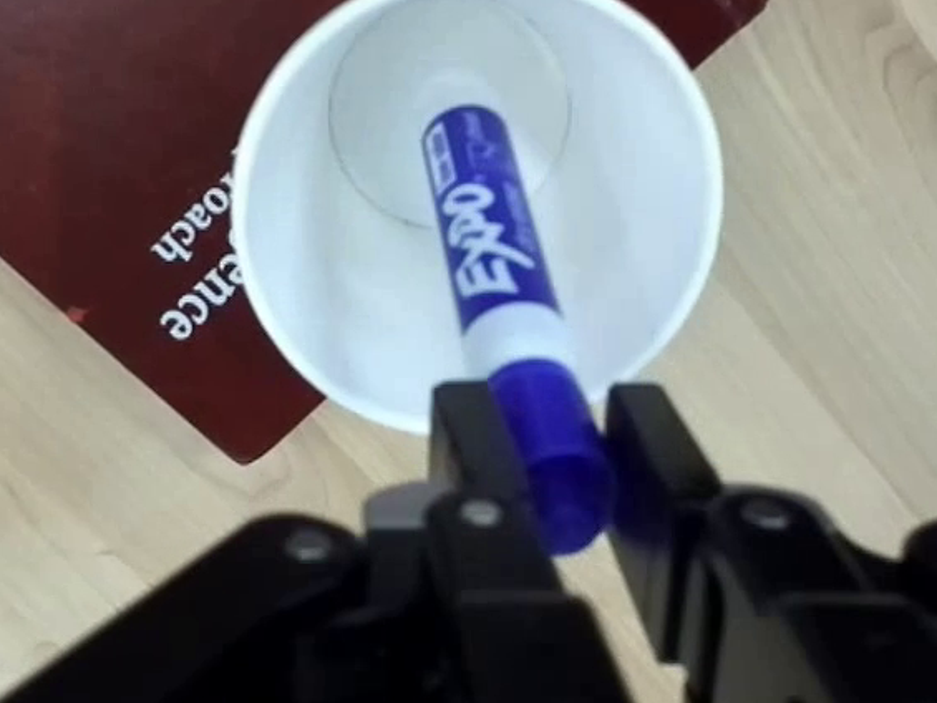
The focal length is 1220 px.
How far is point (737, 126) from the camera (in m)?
0.358
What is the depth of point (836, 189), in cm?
36.4
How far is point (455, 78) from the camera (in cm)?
27.0
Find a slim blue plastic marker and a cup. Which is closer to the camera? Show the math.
Slim blue plastic marker: at (516, 335), depth ≈ 18.4 cm
Cup: at (486, 33), depth ≈ 26.7 cm
Depths: 18.4 < 26.7
Answer: slim blue plastic marker
